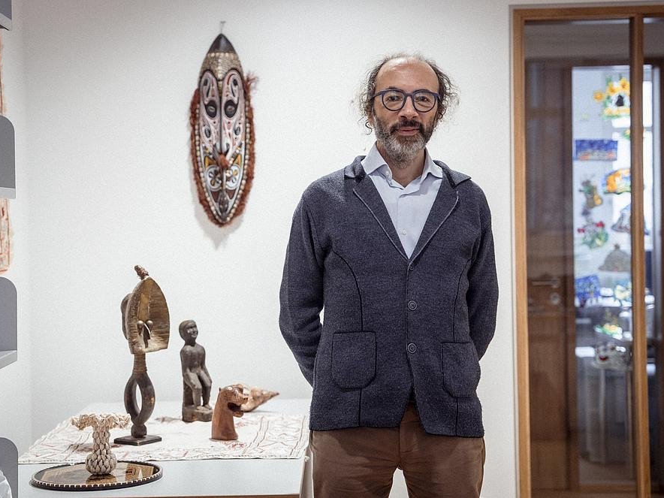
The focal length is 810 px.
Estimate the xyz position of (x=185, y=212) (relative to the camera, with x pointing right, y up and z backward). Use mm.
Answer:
(-573, 141, -3189)

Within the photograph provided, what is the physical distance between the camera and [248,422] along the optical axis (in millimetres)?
2645

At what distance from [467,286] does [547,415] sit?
1473 millimetres

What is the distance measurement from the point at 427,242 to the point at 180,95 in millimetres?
1618

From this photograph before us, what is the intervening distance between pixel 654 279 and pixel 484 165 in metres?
0.83

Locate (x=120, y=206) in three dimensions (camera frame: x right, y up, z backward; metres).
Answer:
(-0.83, 0.16, -3.18)

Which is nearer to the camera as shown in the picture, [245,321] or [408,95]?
[408,95]

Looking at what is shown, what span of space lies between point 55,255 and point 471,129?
66.8 inches

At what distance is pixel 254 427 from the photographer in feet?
8.46

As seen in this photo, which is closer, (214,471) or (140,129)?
(214,471)

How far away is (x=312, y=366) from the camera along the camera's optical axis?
6.70ft

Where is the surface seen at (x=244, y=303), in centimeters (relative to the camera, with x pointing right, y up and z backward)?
(-34, -22, -320)

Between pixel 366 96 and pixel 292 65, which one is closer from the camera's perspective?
pixel 366 96

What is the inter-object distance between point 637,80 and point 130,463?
2.36 metres

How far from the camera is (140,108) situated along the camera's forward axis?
3177 mm

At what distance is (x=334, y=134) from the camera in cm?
319

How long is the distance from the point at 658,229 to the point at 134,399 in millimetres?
2131

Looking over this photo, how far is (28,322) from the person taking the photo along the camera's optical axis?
10.4ft

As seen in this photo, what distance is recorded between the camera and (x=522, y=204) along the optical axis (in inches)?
126

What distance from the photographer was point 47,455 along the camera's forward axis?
89.9 inches

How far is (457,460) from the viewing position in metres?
1.88
